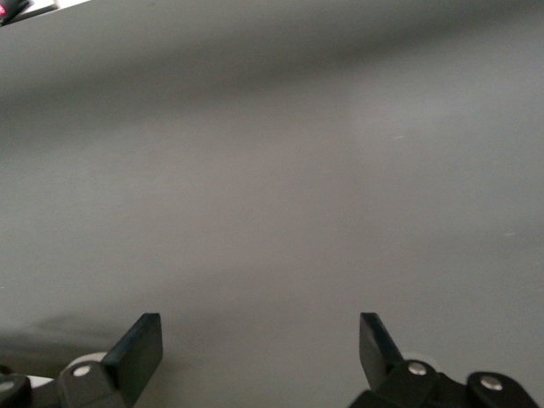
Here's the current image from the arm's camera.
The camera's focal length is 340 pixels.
- The surface at <215, 238> — depth in centimetres? Digits only.
= 55
- Tell me how far into the scene the surface at <337, 237> sits, measured from the camera. Answer in centimetres. Digits only.
= 53
- How far are the surface at <215, 238> and the surface at <433, 353> from each other in centimetres? Digits only.
= 40
- Estimate how far from the lens the surface at <7, 68> is. Answer in centimetres. Digits only.
= 53
- What's the depth of the surface at <385, 388> in this frame in centimetres? Digits only.
= 10
- What's the straight distance from the surface at <337, 237> over to the surface at <394, 10> in centimetres? Digits only.
= 35
- How far is the surface at <433, 353> from me, looking through this camera in centimetres? Digits only.
= 55
- the depth at the surface at <394, 10> in centimetres? Digits only.
= 49
